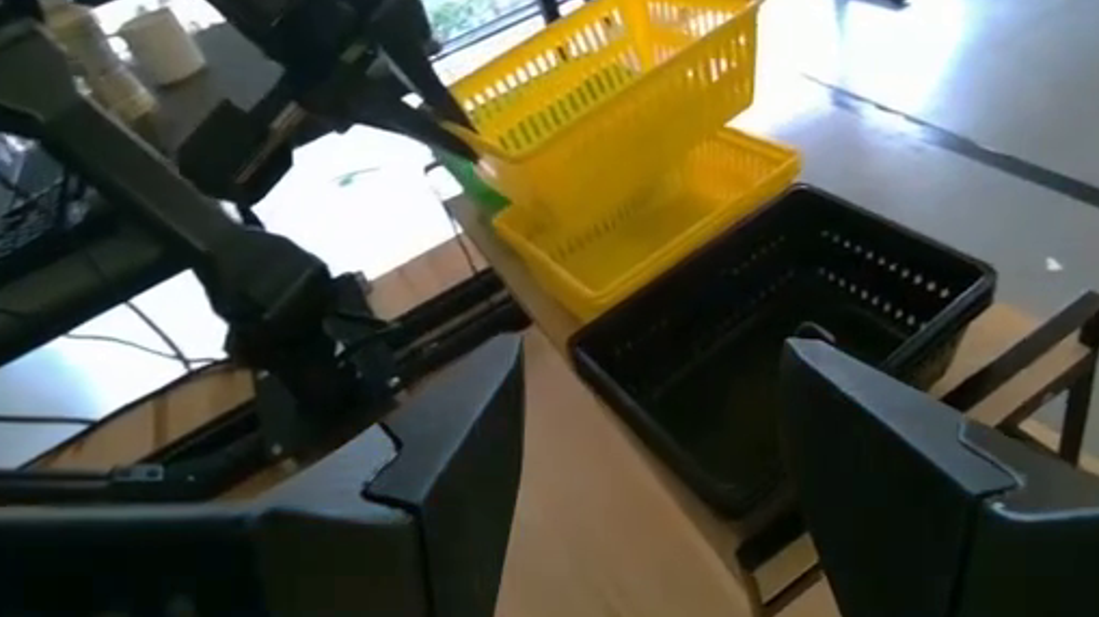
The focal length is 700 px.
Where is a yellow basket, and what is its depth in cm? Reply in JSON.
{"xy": [599, 113], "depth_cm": 34.6}
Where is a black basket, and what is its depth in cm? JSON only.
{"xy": [819, 272], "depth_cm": 38.3}
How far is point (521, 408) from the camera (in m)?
0.097
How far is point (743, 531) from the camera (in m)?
0.259
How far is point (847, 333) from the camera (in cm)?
35.7
